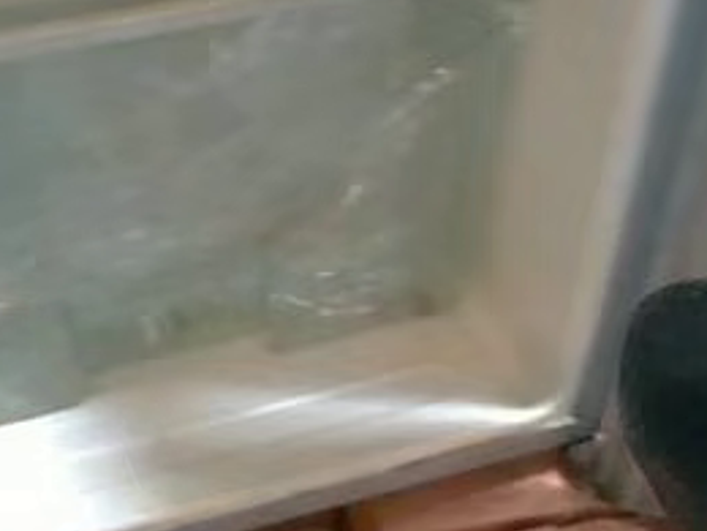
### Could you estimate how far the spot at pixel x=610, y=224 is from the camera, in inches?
20.0

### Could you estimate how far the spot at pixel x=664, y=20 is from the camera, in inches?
17.3

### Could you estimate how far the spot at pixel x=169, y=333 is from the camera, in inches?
23.0

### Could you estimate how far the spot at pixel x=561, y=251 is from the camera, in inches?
21.7

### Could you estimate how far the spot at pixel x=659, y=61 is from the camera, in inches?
17.6

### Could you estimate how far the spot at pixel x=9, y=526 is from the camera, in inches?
20.9

